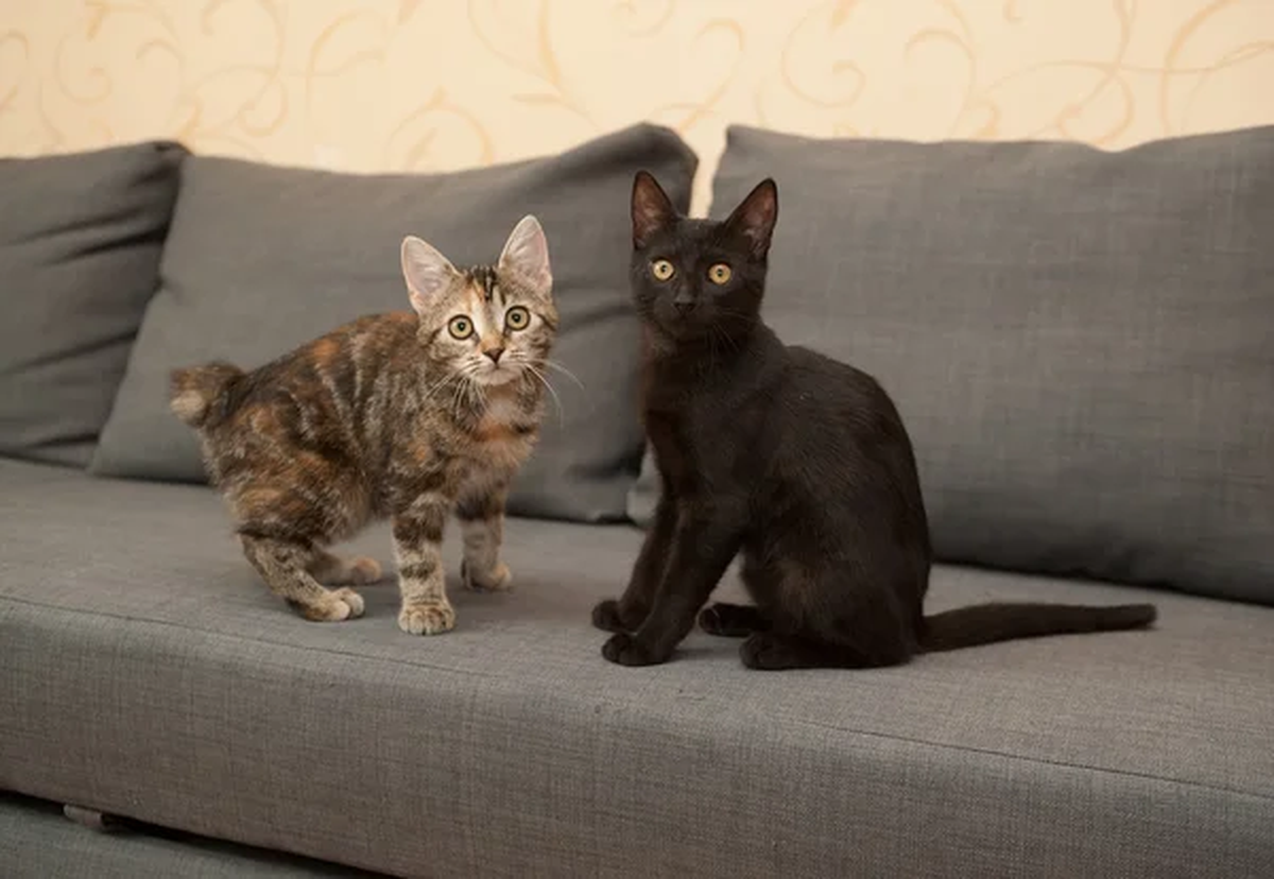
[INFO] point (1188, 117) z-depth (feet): 5.1
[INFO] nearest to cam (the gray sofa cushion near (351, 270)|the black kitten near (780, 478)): black kitten
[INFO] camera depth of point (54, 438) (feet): 5.7
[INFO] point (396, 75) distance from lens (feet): 6.1
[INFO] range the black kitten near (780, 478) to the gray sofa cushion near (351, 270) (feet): 1.9
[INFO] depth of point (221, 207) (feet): 5.8
